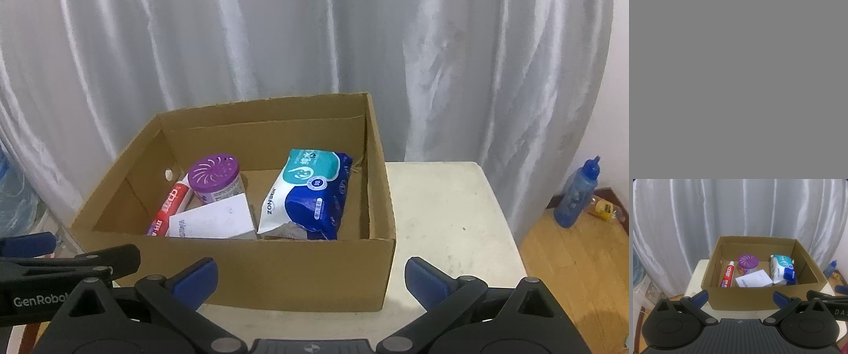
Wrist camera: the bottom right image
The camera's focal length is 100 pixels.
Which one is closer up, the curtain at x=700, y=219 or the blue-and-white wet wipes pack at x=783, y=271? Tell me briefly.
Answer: It looks like the blue-and-white wet wipes pack is nearer.
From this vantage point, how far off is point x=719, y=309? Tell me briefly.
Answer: Looks like 262 mm.
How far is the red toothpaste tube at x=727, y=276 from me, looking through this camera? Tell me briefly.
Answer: Its depth is about 320 mm.
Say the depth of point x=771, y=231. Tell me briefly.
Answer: 532 mm or so.
